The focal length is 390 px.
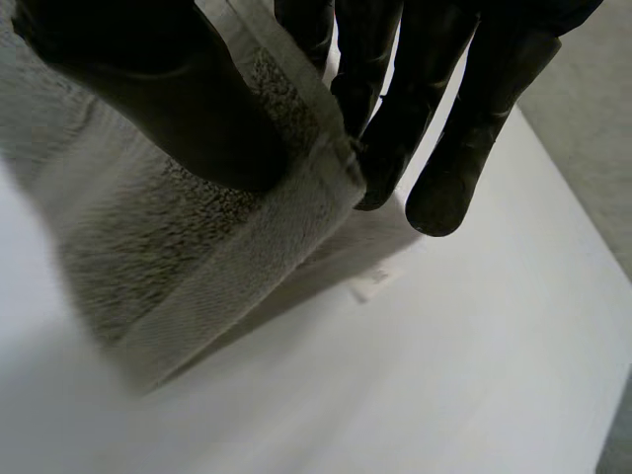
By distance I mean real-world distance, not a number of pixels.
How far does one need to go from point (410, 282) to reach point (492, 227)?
0.512ft

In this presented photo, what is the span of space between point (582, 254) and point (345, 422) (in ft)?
1.46

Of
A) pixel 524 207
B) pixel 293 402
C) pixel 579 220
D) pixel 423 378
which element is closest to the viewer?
pixel 293 402

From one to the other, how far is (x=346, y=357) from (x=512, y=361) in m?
0.18

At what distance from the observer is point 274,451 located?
21.1 cm

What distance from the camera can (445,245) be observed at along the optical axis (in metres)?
0.35

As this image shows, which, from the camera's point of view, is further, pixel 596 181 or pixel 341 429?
pixel 596 181

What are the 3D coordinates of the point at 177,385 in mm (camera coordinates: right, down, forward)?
(-69, 78, 198)

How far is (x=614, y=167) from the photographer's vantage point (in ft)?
1.76

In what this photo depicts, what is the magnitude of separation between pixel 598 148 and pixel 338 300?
0.50 meters

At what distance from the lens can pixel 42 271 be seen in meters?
0.19

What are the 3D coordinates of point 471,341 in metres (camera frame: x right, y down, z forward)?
(0.133, 0.090, 0.325)

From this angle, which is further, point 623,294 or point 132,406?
point 623,294

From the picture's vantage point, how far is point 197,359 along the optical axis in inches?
8.12

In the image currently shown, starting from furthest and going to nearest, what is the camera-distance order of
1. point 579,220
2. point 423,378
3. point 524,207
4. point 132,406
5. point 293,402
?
point 579,220 → point 524,207 → point 423,378 → point 293,402 → point 132,406

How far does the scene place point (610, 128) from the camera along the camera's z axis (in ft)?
1.73

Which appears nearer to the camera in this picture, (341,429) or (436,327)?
(341,429)

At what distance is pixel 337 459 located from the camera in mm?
226

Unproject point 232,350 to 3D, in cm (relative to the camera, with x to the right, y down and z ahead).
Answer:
(-4.5, 6.5, 21.7)

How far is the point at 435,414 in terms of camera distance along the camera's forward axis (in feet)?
0.90

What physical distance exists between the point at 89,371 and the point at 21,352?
0.098 ft

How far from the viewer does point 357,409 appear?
244 mm

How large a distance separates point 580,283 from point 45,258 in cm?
54.4
